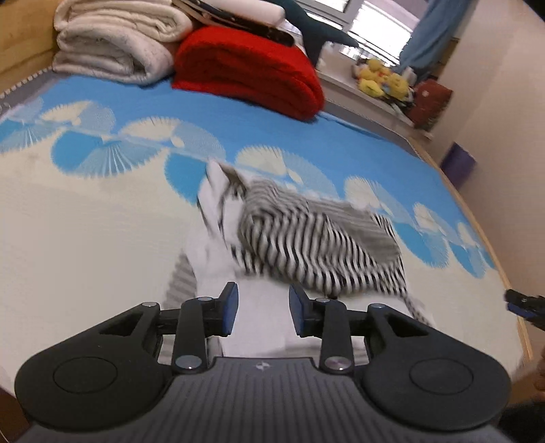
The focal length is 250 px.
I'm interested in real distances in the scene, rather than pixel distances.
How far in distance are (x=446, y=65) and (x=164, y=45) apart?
1.949 metres

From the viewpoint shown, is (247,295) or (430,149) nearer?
(247,295)

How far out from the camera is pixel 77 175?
1.223 feet

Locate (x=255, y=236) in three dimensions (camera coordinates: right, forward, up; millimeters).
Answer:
(-16, 379, -16)

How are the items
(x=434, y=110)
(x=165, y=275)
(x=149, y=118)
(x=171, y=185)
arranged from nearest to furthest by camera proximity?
(x=165, y=275), (x=171, y=185), (x=149, y=118), (x=434, y=110)

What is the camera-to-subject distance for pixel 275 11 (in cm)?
63.6

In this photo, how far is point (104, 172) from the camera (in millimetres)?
403

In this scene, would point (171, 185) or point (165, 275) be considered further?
point (171, 185)

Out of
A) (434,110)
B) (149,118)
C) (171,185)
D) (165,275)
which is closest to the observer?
(165,275)

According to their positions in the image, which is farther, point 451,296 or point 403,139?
point 403,139

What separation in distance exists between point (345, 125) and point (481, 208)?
1.032m

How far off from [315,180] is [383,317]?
1.893ft

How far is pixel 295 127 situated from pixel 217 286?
2.219 ft

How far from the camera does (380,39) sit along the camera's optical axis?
1586mm

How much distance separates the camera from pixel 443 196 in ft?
3.118

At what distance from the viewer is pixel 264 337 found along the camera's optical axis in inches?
11.54

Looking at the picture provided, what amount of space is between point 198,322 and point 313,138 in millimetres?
821

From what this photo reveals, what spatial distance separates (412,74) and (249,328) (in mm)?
2025

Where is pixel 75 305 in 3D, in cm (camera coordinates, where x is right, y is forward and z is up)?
(-24.3, 24.2, -10.1)

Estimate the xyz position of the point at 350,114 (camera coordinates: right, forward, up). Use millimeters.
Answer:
(423, 1135, 557)

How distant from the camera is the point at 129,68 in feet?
2.109

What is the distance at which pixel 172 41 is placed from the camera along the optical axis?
0.651 meters

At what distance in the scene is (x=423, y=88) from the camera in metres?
1.324
